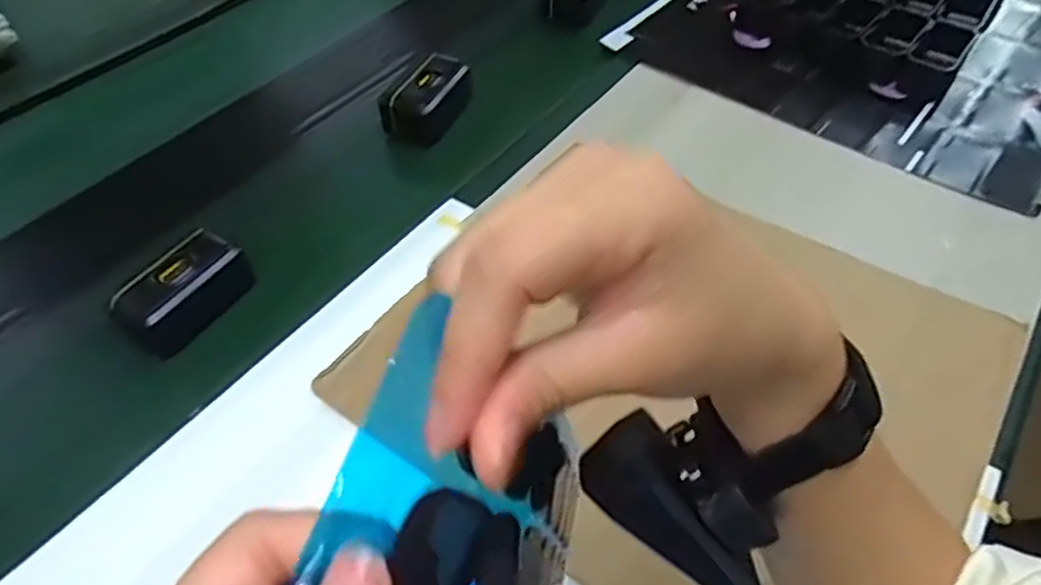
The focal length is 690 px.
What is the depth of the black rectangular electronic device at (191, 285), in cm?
46.7
